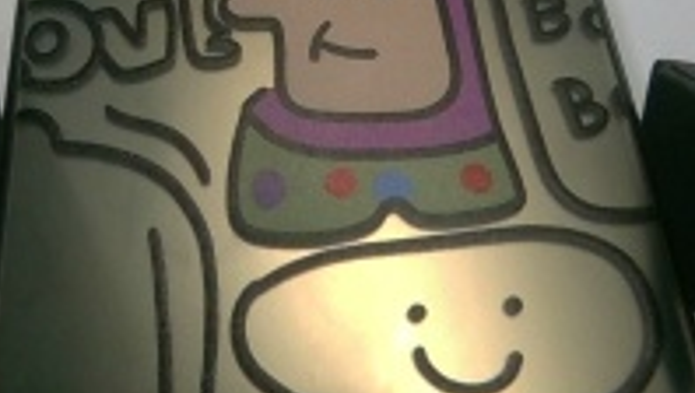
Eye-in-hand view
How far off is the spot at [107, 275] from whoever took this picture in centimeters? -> about 7.4 cm
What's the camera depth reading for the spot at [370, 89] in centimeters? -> about 8.6 cm
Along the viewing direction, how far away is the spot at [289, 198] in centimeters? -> about 7.9 cm
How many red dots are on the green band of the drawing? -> Two red dots.
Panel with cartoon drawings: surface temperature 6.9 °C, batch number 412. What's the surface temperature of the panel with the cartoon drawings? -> 6.9 °C
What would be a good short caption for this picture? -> Cartoon doodles on a shiny panel
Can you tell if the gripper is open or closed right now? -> No, the gripper's fingers can't be made out clearly enough in this photo to tell.
